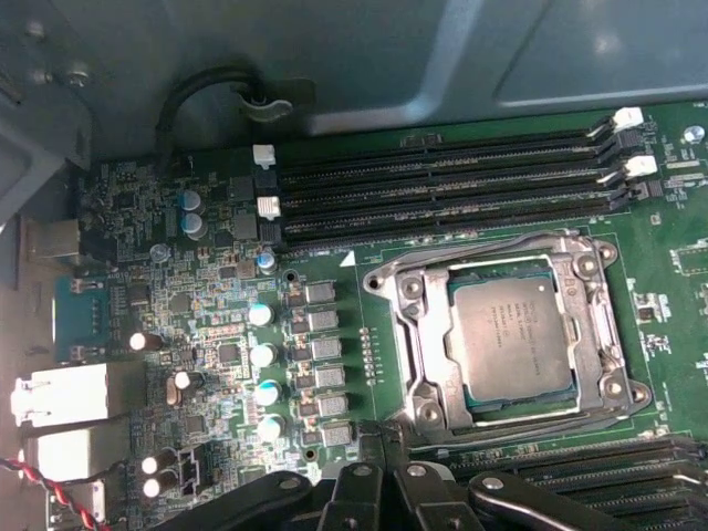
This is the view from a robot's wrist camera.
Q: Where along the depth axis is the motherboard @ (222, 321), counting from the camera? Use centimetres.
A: 16.7 cm, roughly.
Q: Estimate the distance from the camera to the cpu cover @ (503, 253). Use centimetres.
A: Close to 17.3 cm.
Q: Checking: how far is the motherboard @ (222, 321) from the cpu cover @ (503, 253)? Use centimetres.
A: About 11.2 cm.
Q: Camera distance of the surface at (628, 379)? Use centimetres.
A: The depth is 16.6 cm.
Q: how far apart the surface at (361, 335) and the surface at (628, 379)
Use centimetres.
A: approx 10.4 cm
